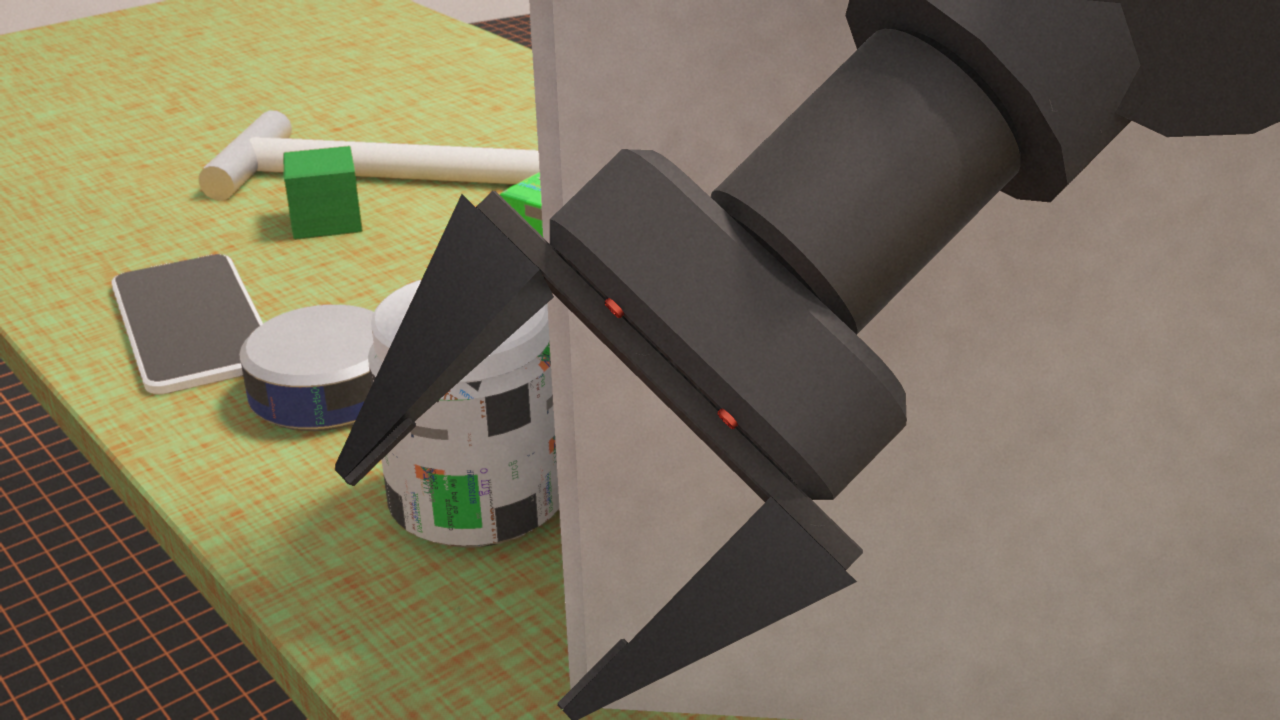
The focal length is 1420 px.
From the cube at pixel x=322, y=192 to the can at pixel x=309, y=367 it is 23.6 centimeters.
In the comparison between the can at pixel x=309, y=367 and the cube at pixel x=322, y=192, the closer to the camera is the can.
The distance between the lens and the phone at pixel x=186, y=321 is 84.5 centimeters.
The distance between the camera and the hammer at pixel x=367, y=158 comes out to 103.0 centimeters.
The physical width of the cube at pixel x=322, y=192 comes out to 4.6 centimeters.
